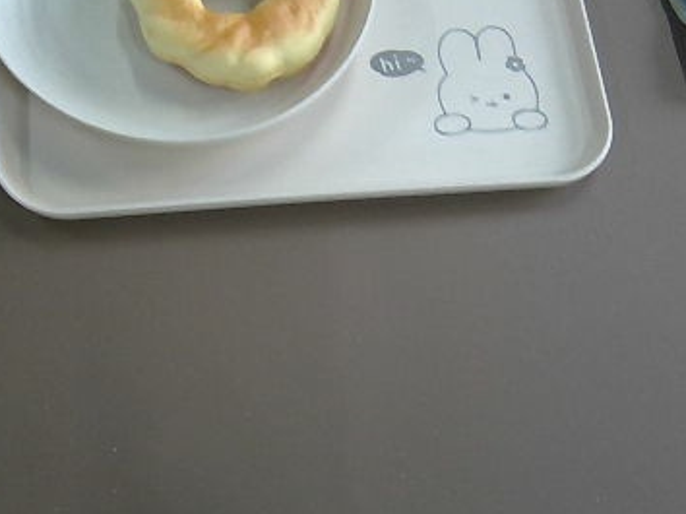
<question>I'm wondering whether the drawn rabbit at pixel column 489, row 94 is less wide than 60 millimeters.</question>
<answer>Yes.</answer>
